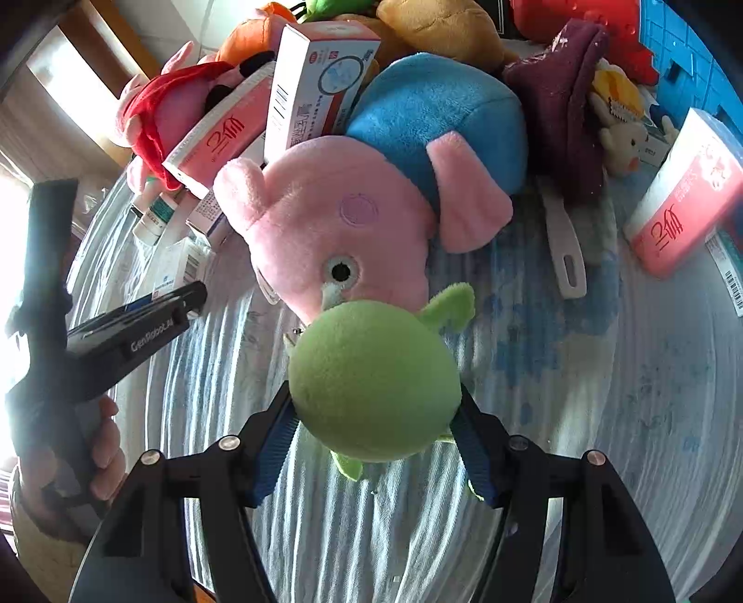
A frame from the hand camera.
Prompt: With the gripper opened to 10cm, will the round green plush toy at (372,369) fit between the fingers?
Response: Yep.

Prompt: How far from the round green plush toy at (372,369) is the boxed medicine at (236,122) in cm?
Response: Around 19.2cm.

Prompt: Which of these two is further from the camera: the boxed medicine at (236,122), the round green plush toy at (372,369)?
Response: That's the boxed medicine.

